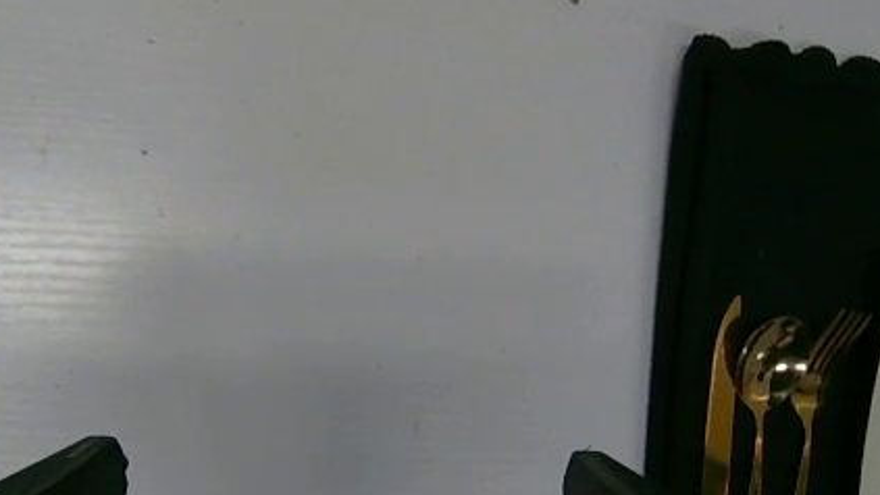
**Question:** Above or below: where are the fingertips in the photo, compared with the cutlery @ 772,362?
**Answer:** below

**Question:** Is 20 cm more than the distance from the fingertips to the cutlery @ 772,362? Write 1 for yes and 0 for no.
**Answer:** 0

